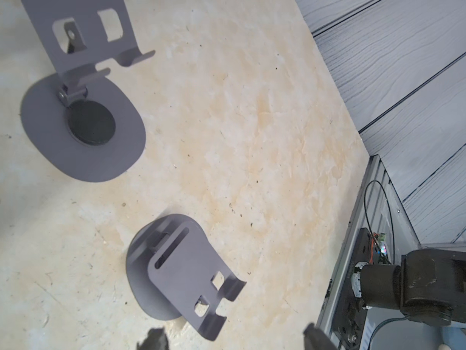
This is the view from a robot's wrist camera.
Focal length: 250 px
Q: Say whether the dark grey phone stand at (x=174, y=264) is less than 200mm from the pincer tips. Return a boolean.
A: true
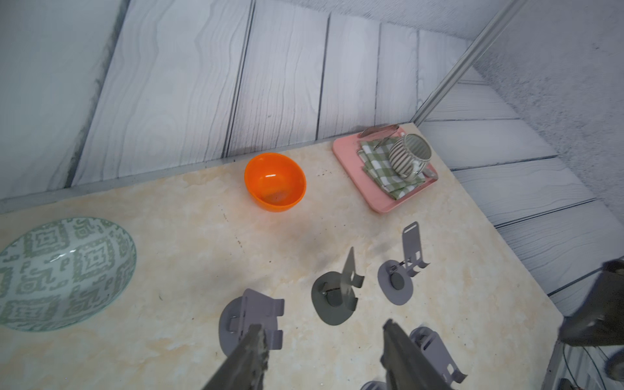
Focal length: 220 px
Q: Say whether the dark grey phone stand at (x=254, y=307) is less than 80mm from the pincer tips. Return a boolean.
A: false
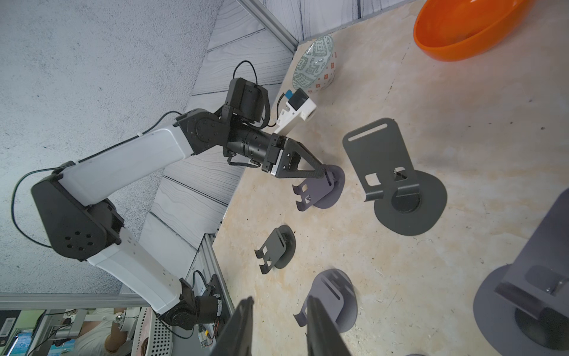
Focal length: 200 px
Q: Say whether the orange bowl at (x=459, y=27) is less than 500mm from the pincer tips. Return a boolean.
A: true
